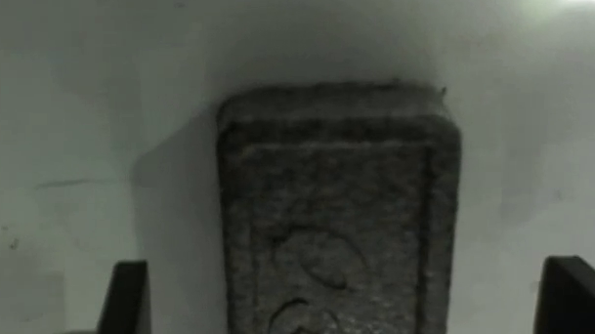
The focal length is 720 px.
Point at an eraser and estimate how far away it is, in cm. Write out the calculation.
Location: (337, 191)
Edges: (225, 270), (451, 259)
Size in the image = sqrt((451 - 225)^2 + (270 - 259)^2) = 226 px
Actual size: about 5.2 cm
Distance = focal length * actual size / size in the image = 720 * 5.2 / 226 = 16.6 cm
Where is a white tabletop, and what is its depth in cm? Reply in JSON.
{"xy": [63, 84], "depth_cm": 18.1}
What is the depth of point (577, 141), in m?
0.171
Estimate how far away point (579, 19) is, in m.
0.160
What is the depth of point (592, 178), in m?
0.174
